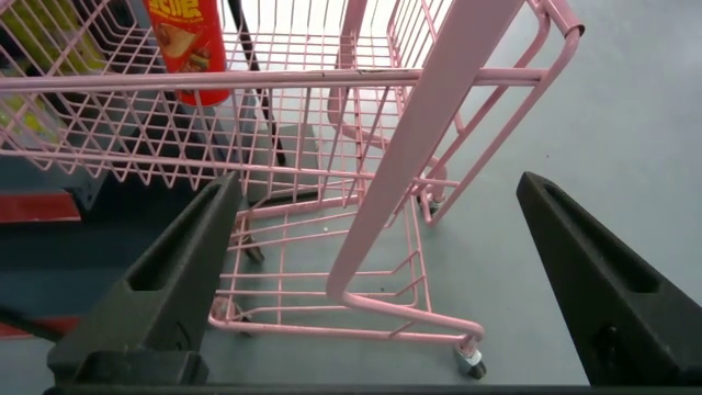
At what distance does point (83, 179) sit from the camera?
18.77 inches

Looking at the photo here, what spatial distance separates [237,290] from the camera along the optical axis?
0.822 m

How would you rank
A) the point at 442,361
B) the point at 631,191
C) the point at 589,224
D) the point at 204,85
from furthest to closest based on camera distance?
1. the point at 631,191
2. the point at 442,361
3. the point at 204,85
4. the point at 589,224

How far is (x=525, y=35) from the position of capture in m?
1.614

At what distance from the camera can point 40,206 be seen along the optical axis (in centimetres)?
47.2

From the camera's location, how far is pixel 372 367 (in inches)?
31.52

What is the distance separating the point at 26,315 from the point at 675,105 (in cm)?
203.2

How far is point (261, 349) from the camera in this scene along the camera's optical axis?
0.823 m

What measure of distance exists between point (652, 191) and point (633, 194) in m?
0.066

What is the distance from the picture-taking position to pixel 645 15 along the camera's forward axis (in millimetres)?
1700

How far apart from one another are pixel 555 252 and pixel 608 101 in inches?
60.21

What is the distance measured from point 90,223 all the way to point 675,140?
1.635 metres

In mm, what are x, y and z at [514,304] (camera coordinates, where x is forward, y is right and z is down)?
(868, 399, 258)

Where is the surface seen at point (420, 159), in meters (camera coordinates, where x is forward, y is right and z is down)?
(0.239, 0.047, -0.025)

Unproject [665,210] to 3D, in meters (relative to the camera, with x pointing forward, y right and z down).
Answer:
(1.031, 0.909, 0.034)

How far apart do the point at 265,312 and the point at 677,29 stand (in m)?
2.131

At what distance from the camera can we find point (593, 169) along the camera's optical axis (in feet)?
3.642

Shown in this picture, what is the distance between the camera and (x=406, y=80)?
0.216m

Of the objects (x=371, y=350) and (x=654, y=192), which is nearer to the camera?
(x=371, y=350)

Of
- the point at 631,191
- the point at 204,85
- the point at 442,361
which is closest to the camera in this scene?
the point at 204,85

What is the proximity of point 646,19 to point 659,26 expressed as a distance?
0.079 metres

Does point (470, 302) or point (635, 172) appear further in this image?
point (635, 172)
